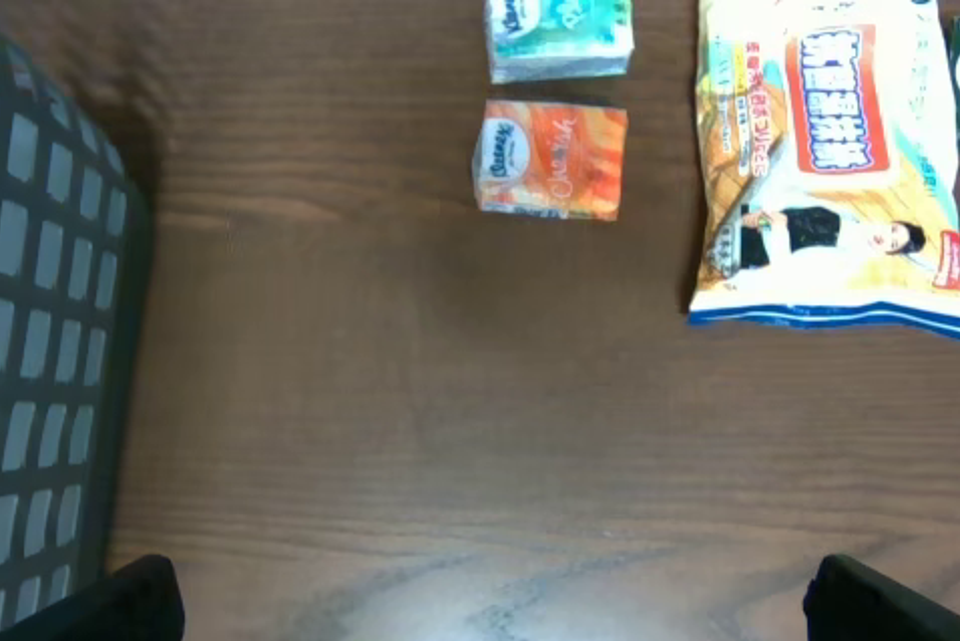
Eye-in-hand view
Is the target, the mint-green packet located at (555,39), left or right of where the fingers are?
Right
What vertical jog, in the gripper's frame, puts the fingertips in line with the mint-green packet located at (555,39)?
7.4 centimetres up
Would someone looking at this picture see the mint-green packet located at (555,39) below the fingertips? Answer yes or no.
No
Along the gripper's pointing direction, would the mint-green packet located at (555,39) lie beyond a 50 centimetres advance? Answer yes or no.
No
